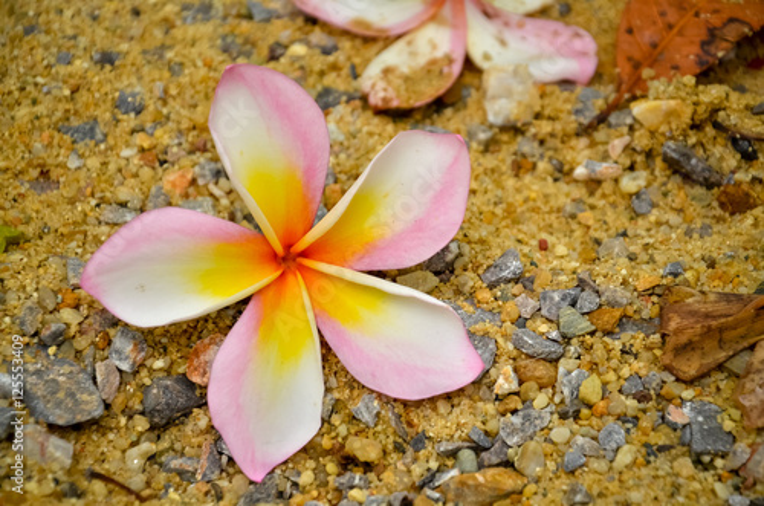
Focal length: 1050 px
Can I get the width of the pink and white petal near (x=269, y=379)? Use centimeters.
Around 1.9 cm
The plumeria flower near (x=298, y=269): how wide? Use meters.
Around 0.062 m
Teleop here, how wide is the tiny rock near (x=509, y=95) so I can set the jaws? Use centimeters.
Around 1.2 cm
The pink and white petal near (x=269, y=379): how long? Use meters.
Around 0.036 m
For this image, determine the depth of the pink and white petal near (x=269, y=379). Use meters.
Around 0.180 m
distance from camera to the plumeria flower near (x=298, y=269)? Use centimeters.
Around 19.2 cm
